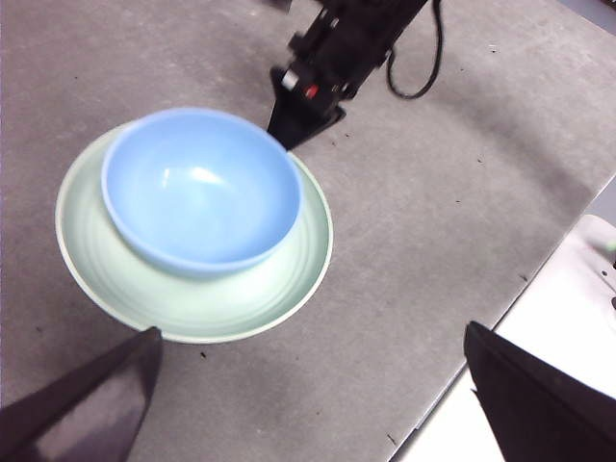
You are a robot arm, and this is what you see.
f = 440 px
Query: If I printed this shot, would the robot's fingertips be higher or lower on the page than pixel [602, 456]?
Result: higher
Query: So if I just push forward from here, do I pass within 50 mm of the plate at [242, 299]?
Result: no
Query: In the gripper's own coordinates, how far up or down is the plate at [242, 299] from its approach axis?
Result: 78 mm down
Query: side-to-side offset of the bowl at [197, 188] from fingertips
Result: 88 mm left
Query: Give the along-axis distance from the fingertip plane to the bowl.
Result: ~209 mm
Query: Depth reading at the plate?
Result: ~301 mm
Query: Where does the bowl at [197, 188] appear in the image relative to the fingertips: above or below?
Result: above
